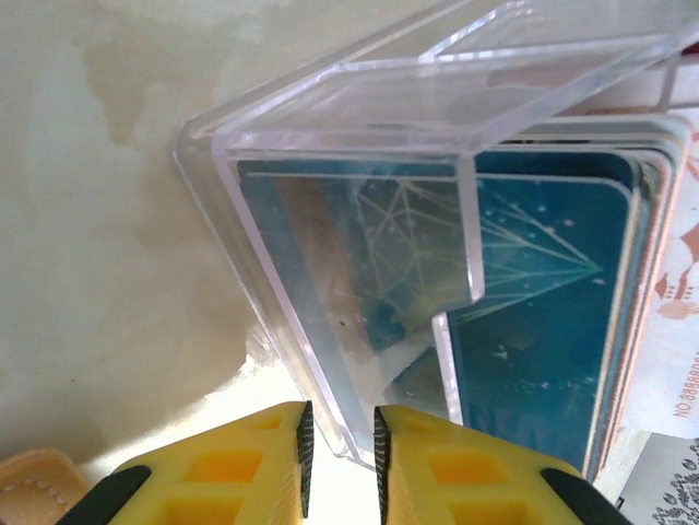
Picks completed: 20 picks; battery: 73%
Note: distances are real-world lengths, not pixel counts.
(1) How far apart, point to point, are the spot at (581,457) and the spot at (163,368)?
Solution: Estimated: 8.0 cm.
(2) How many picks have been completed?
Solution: 20 picks
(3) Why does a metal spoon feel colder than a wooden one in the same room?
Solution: Metal conducts heat away from your hand faster than wood does.
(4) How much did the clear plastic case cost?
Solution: The photo can't show that.
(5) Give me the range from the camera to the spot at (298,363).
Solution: Close to 10.7 cm.
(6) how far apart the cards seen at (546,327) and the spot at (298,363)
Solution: It comes to 6.4 cm.
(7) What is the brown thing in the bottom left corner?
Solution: Something tan with stitching, perhaps leather.
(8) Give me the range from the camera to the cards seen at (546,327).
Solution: Its depth is about 5.8 cm.
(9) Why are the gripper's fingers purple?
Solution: They aren't purple; they're yellow.
